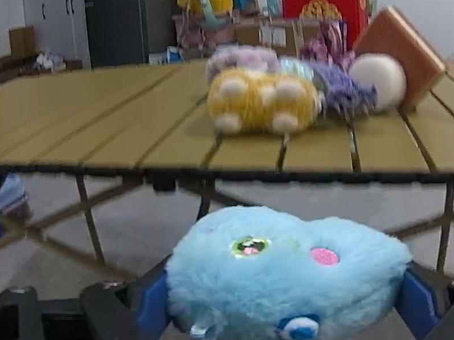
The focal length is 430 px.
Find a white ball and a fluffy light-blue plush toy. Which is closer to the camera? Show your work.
White ball: pixel (379, 82), depth ≈ 42.4 cm
Fluffy light-blue plush toy: pixel (282, 287), depth ≈ 10.7 cm
Compare the depths: 10.7 < 42.4
Closer: fluffy light-blue plush toy
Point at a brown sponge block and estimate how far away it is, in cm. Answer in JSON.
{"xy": [407, 53], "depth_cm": 42.9}
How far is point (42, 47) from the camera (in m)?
3.030
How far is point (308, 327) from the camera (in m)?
0.104
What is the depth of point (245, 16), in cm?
232.0
